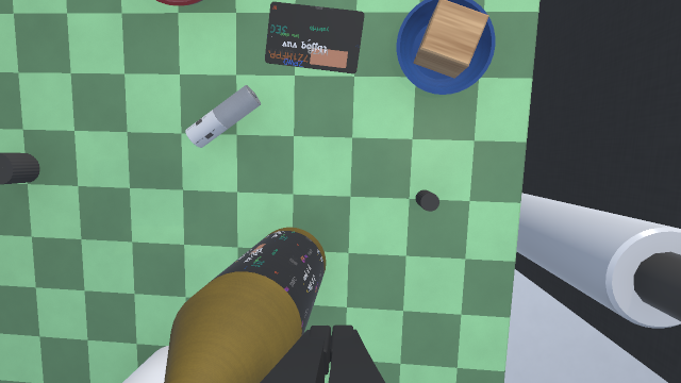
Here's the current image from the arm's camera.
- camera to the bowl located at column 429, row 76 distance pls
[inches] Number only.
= 11.0
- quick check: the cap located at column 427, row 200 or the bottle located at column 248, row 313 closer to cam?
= bottle
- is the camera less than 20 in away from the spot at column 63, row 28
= yes
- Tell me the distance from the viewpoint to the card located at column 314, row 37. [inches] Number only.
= 11.2
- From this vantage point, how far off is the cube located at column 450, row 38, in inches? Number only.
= 9.3
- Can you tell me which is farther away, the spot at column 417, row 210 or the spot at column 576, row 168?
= spot at column 576, row 168
